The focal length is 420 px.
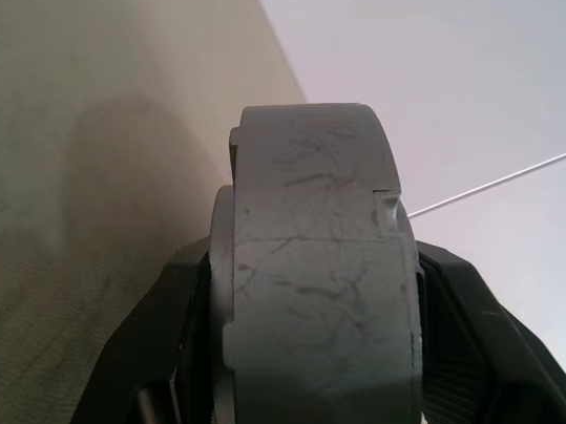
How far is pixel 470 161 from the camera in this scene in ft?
1.71

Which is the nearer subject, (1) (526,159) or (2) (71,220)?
(2) (71,220)

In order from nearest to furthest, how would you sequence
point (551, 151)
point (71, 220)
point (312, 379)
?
point (312, 379)
point (71, 220)
point (551, 151)

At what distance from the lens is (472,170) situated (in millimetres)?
526

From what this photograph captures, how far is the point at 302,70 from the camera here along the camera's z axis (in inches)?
20.08

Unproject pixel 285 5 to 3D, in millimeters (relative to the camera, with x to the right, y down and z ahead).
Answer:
(3, -248, 488)

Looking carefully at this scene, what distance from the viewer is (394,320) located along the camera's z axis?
0.213ft

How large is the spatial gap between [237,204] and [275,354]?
0.084 feet

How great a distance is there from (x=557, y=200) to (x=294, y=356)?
0.58 meters

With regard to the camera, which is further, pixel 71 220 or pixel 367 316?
pixel 71 220

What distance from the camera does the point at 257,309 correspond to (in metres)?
0.07

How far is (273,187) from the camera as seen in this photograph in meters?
0.07

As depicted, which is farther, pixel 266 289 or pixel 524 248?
pixel 524 248

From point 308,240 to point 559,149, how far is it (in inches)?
21.81

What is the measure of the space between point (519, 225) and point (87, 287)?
0.57 m

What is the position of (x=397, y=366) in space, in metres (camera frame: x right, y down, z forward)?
(0.018, 0.024, 0.064)

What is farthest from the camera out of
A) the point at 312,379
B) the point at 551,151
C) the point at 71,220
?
the point at 551,151

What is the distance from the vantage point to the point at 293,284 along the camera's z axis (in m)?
0.07

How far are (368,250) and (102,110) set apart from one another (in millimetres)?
86

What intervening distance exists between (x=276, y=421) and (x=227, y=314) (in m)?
0.02

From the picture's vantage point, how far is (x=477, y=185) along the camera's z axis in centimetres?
53.1

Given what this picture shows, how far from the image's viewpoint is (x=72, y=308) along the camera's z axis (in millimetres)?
82

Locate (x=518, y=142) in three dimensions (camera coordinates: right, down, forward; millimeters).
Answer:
(289, -86, 507)
